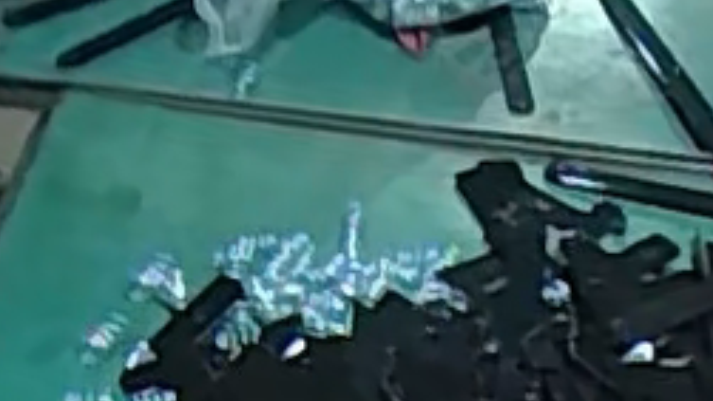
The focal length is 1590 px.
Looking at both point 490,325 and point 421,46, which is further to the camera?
point 421,46

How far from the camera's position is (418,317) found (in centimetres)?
76.7

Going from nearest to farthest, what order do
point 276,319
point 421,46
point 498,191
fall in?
point 276,319, point 498,191, point 421,46

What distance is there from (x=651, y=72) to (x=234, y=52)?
245 mm

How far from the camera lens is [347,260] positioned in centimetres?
80.2

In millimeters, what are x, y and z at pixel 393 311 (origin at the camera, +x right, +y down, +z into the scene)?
(18, 53, 767)

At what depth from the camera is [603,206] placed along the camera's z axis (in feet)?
2.779

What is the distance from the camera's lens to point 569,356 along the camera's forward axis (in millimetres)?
748

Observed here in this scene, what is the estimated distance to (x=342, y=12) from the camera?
96.3cm

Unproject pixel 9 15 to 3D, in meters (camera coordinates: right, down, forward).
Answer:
(-0.208, -0.111, 0.965)

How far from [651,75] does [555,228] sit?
140 mm

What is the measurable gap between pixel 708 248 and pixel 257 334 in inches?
9.66

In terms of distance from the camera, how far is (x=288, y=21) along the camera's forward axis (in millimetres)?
971

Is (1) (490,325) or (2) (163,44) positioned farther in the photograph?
(2) (163,44)

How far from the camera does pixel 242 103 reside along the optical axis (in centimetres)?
88.9

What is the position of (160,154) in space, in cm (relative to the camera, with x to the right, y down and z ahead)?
(-10.8, -2.5, 88.1)

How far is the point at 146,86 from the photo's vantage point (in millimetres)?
895

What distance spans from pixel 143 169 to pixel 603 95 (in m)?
0.263

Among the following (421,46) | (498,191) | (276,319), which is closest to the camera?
(276,319)

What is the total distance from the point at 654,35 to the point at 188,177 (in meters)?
0.296

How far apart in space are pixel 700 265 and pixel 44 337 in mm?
333

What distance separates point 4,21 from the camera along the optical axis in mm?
966
